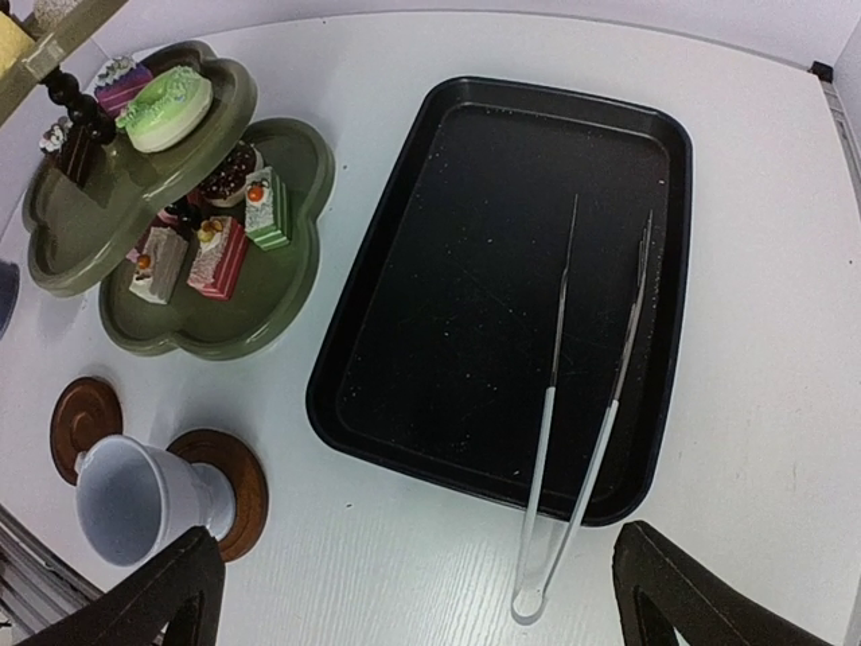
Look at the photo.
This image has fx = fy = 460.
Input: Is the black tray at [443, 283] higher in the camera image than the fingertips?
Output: Yes.
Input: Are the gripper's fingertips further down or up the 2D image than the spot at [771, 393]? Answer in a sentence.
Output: In the 2D image, the gripper's fingertips appear further down.
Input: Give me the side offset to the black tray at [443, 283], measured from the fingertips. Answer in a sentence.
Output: That's 2 cm to the right.
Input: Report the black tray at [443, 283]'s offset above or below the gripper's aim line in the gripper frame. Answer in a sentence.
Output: Move 4 cm down.
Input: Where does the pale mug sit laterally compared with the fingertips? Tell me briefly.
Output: Roughly 20 cm to the left.
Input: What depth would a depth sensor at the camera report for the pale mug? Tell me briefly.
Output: Looks like 27 cm.
